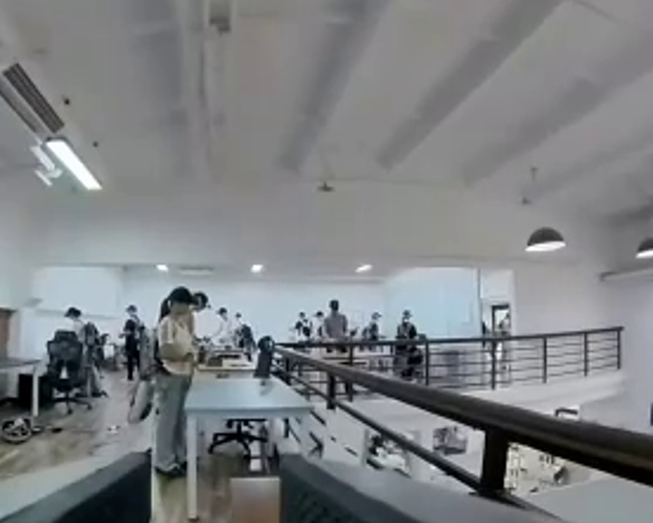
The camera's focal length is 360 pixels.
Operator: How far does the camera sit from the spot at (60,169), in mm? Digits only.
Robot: 2954
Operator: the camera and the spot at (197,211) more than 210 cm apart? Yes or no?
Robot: Yes.
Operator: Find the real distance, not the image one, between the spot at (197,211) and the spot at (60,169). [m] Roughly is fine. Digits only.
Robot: 2.25
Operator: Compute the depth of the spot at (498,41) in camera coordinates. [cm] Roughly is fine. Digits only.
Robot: 336
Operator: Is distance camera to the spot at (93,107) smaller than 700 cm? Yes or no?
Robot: Yes.
